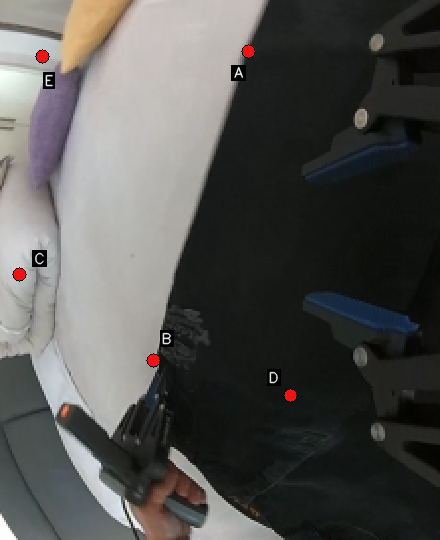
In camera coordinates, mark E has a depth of 1571 mm.
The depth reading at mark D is 200 mm.
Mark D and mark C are 870 mm apart.
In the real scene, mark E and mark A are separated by 2924 mm, point to point.
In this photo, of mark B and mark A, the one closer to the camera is mark A.
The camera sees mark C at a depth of 703 mm.
